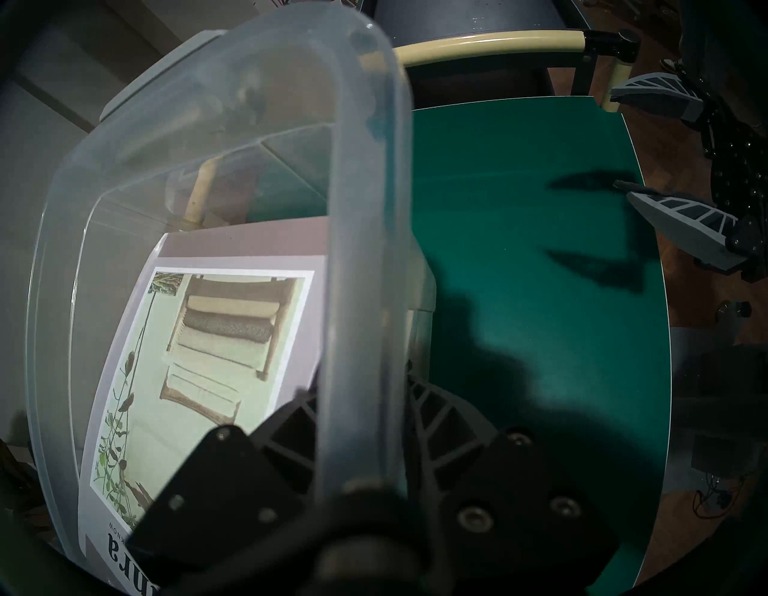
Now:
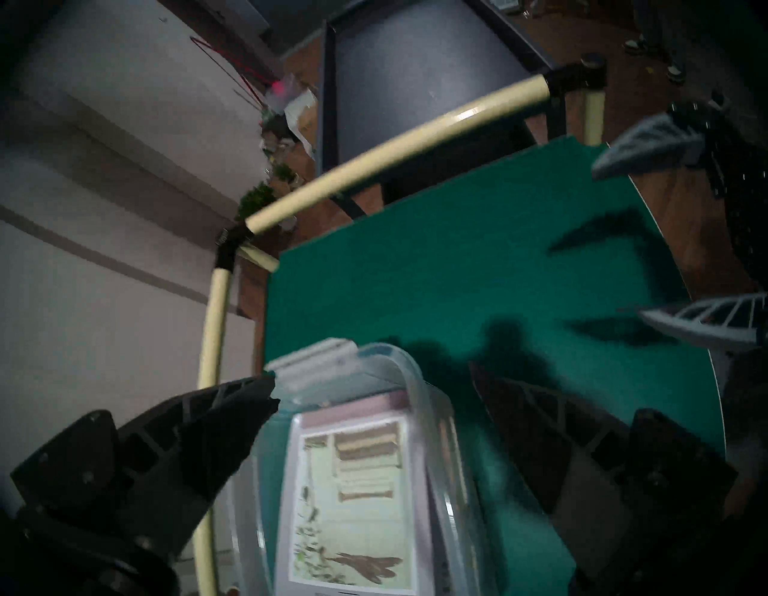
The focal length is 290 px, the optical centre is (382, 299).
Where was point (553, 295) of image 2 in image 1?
[540, 224]
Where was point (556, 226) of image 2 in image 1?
[559, 168]
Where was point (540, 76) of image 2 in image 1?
[581, 32]
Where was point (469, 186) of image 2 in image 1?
[489, 113]
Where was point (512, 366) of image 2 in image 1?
[487, 278]
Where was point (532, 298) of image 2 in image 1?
[521, 223]
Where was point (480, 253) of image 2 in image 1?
[484, 174]
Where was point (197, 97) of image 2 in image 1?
out of view
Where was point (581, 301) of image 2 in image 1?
[564, 236]
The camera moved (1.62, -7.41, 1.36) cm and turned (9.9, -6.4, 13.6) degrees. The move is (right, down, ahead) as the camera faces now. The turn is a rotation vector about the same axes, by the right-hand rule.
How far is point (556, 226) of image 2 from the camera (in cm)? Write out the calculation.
In image 1: (559, 168)
Lens distortion: too large to triangulate
Estimated depth: about 33.4 cm
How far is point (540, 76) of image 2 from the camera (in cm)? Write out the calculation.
In image 1: (581, 32)
Lens distortion: too large to triangulate
Estimated depth: about 27.6 cm
